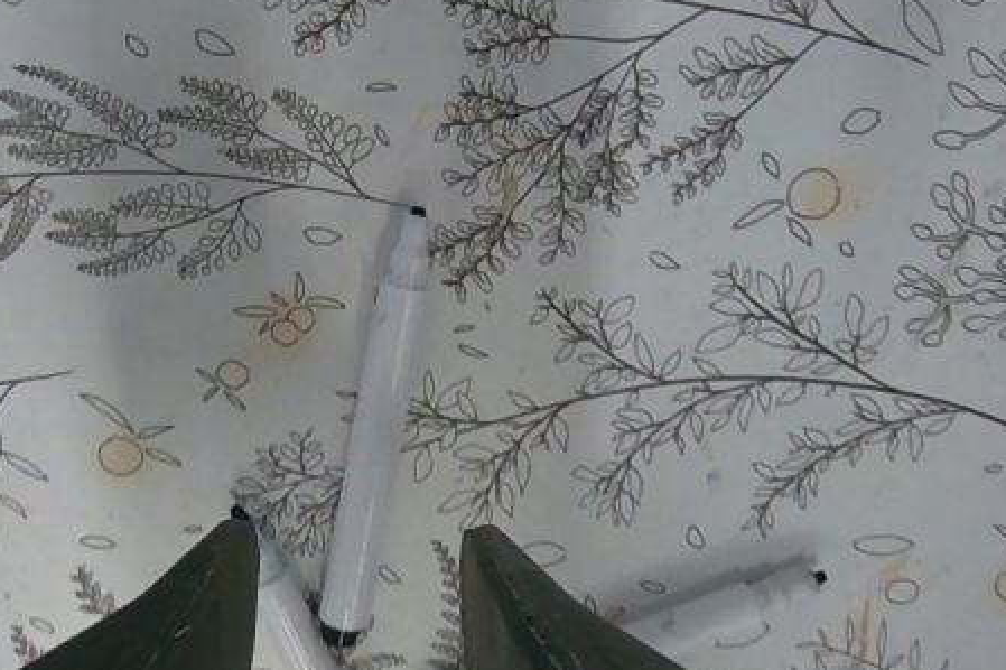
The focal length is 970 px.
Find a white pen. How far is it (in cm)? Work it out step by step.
Location: (390, 361)
Opposite edges: (338, 647), (418, 208)
Size in the image = sqrt((418 - 338)^2 + (647 - 208)^2) = 446 px
Physical size: about 8.4 cm
Depth = focal length * physical size / size in the image = 970 * 8.4 / 446 = 18.3 cm
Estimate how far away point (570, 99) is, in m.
0.165
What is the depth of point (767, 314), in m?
0.175
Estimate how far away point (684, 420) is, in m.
0.181
